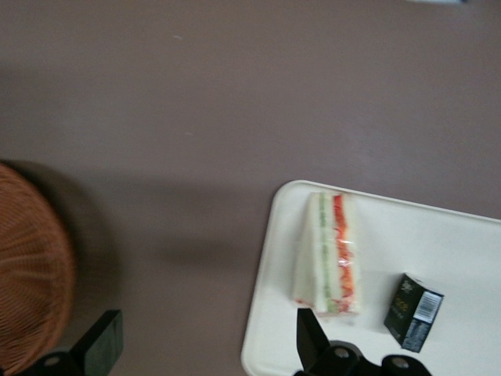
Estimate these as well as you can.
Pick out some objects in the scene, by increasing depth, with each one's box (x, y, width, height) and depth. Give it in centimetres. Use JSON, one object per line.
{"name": "wrapped sandwich", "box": [293, 193, 67, 123], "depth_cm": 30.2}
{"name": "small black box", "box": [384, 273, 60, 79], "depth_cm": 33.8}
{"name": "white tray", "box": [242, 181, 259, 195], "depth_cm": 37.8}
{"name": "brown wicker basket", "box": [0, 164, 75, 211], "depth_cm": 38.8}

